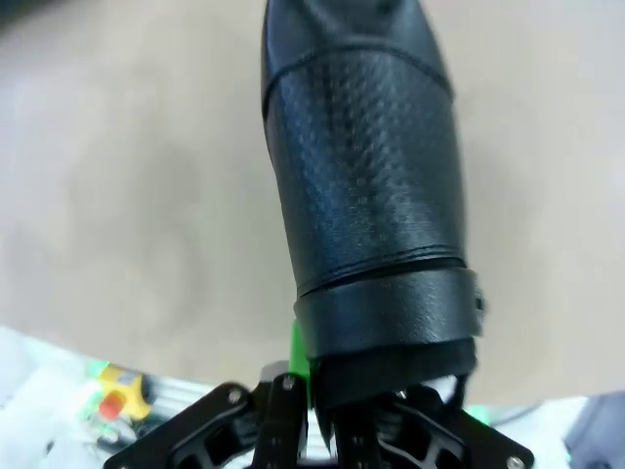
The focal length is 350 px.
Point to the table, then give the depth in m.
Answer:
[116, 195], 0.281 m

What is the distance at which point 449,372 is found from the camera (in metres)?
0.090

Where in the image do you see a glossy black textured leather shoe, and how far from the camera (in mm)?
(366, 195), 101 mm

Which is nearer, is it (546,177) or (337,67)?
(337,67)

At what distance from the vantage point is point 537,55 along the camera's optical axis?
0.677ft

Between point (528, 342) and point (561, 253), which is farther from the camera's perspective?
point (528, 342)

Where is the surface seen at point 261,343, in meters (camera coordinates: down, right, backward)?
(0.092, -0.047, -0.308)

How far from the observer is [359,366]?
0.094 metres

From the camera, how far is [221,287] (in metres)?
0.295

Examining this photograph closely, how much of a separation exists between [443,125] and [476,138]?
5.94 inches

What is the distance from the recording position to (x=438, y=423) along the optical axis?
0.267 feet

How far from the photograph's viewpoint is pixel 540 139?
0.226 metres

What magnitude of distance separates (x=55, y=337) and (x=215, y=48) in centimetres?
38.5

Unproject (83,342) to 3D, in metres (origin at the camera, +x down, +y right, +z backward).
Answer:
(0.119, -0.270, -0.345)

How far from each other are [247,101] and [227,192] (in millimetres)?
72

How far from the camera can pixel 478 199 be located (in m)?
0.248

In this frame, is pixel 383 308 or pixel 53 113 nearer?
pixel 383 308

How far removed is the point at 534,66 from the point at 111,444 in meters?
0.891

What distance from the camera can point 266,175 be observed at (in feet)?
0.858
